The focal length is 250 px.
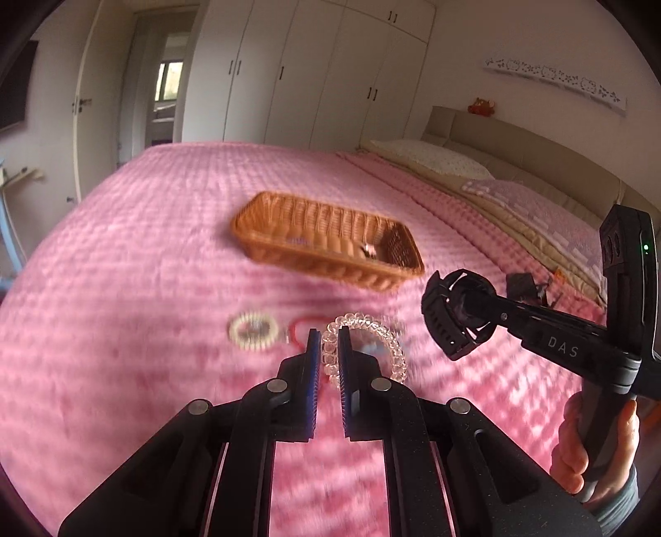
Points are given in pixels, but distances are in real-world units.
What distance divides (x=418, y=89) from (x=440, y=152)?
145.2 cm

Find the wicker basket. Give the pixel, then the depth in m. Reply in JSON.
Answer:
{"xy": [326, 241], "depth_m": 0.456}

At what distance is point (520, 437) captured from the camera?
19.5 centimetres

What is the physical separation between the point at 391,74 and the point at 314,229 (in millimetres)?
2319

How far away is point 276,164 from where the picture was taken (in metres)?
0.907

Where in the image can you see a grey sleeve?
(619, 502)

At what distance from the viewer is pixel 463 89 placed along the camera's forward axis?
4.842 feet

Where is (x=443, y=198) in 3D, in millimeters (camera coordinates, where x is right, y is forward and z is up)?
(469, 955, 313)

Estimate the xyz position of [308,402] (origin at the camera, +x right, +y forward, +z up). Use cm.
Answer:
(-0.7, 7.2, -4.0)

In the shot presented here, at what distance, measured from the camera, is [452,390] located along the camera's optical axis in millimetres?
253

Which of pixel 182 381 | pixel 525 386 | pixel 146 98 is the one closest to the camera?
pixel 182 381

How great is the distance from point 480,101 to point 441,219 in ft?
4.641

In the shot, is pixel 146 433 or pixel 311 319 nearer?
pixel 146 433

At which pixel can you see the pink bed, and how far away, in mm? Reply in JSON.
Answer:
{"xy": [124, 256], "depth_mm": 299}

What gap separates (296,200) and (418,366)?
35.8cm

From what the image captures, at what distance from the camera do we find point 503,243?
0.715 m

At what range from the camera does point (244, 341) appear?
9.95 inches

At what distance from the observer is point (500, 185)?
83.4 centimetres

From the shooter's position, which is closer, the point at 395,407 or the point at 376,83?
the point at 395,407

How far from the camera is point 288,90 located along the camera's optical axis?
5.444ft

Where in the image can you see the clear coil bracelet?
(372,338)
